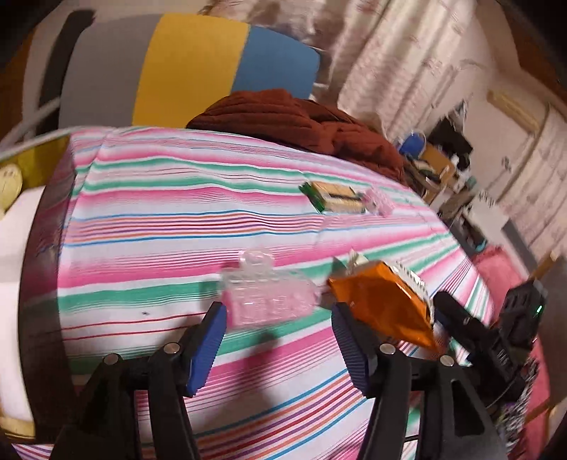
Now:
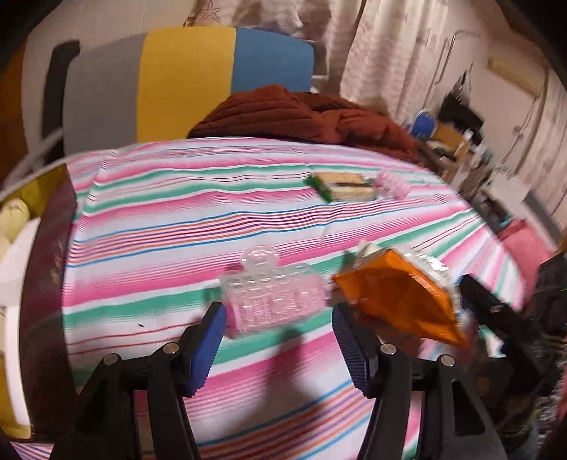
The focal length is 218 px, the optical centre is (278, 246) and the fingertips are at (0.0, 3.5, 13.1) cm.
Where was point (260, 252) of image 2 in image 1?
[258, 253]
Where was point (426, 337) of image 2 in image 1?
[406, 341]
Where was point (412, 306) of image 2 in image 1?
[396, 313]
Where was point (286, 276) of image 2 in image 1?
[281, 279]
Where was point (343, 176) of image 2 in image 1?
[337, 187]
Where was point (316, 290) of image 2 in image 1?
[308, 293]
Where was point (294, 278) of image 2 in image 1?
[288, 281]
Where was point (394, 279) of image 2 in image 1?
[382, 287]
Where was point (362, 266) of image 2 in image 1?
[354, 274]
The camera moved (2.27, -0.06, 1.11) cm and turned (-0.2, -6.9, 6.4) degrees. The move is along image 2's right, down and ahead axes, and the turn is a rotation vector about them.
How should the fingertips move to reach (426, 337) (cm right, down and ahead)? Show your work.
Match in image 1: (406, 341)
Lens distortion: too large to triangulate
Estimated depth ≈ 11.8 cm
Right of the camera ≈ 10.4 cm
Down from the camera ≈ 6.4 cm
Offset = (right, down, depth) − fingertips = (10.4, 6.4, 11.8) − (0.0, 3.5, 13.1) = (10.4, 2.9, -1.3) cm
Would closing now pinch that exact spot? no
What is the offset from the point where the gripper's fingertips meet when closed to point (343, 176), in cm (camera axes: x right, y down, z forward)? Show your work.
Match in image 1: (337, 187)
Lens distortion: too large to triangulate
Estimated depth ≈ 30.4 cm
Right of the camera ≈ 9.8 cm
Down from the camera ≈ -10.6 cm
Offset = (right, down, depth) − fingertips = (9.8, -10.6, 30.4) − (0.0, 3.5, 13.1) = (9.8, -14.1, 17.3) cm
Would closing now pinch that exact spot? no
